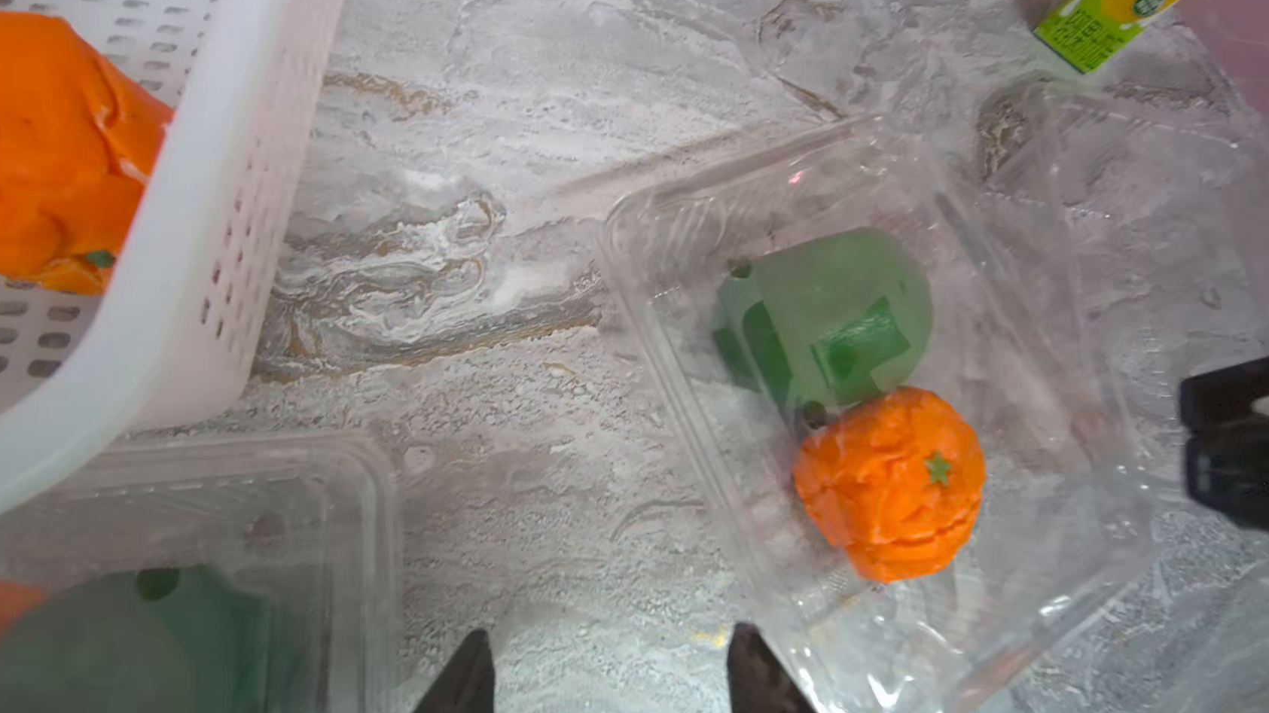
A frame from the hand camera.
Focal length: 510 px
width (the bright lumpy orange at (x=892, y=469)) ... 6.1 cm
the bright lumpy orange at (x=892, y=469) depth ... 16.6 cm
